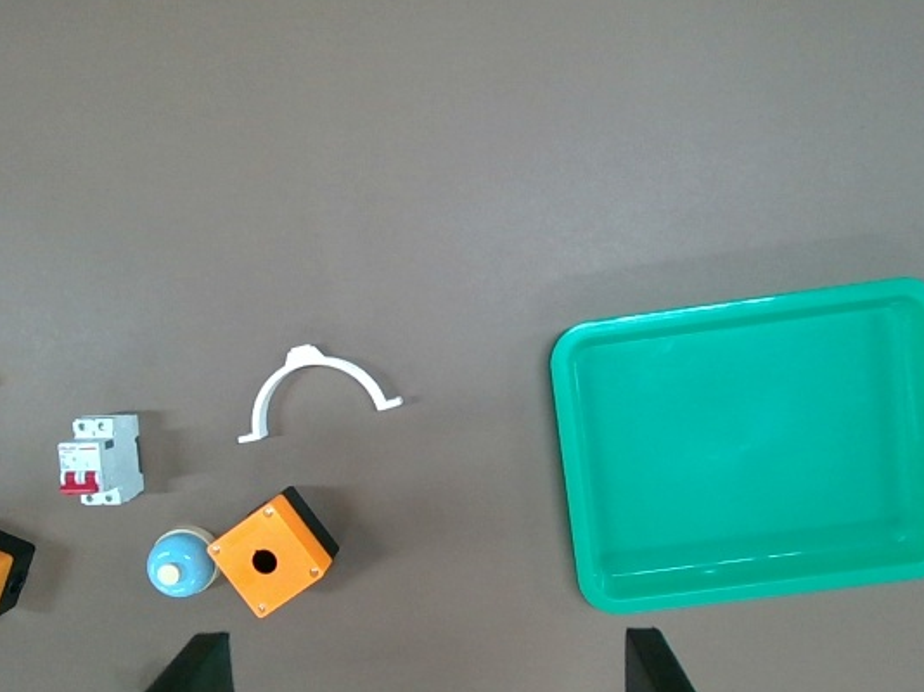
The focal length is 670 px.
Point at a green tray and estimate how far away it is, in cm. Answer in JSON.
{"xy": [758, 443], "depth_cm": 60.0}
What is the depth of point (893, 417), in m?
0.591
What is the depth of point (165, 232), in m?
0.598
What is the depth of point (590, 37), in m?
0.559
